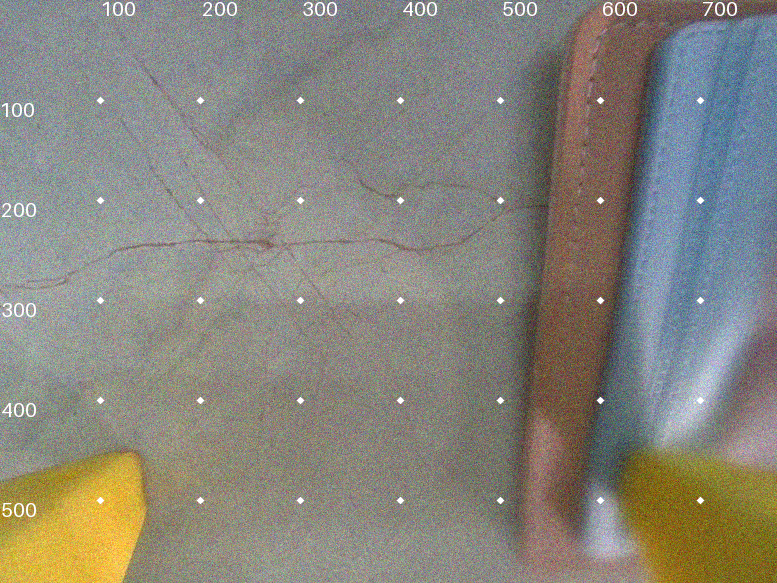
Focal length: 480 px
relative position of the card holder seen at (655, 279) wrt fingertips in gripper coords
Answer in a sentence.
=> Your fingertips get to the card holder seen at (655, 279) if you move the hand 0.043m to the right, 0.041m up and 0.000m back.
